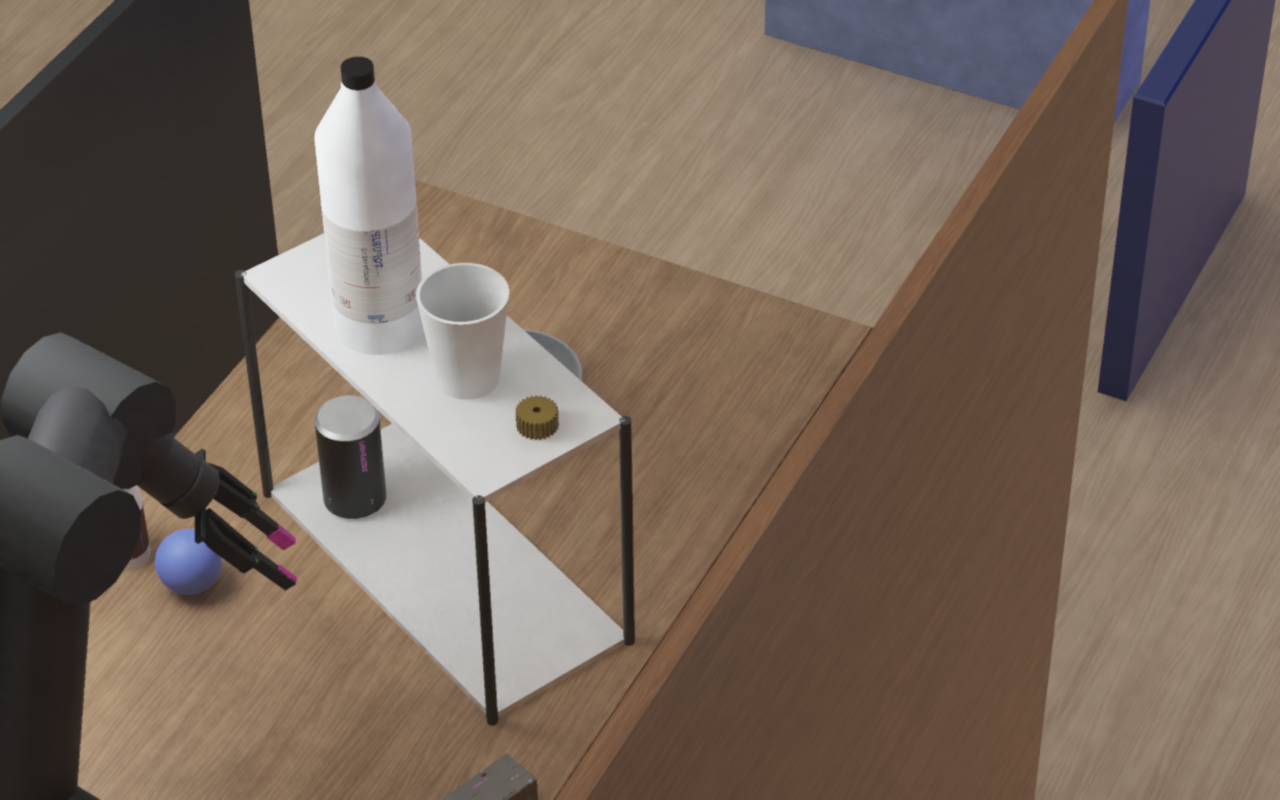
### Tell me the distance from the viewpoint to the gear seen at [537, 417]. (in centimeters) No need to be exact.
approximately 294 centimeters

### What is the distance between the camera and the cup seen at [464, 327]? (in centimeters) No need to be exact.
approximately 291 centimeters

### The can seen at [350, 457] closer than 730 centimeters to the lens? True or false?
true

### Is the bottle seen at [369, 215] or pixel [530, 327] the nearer one?
the bottle seen at [369, 215]

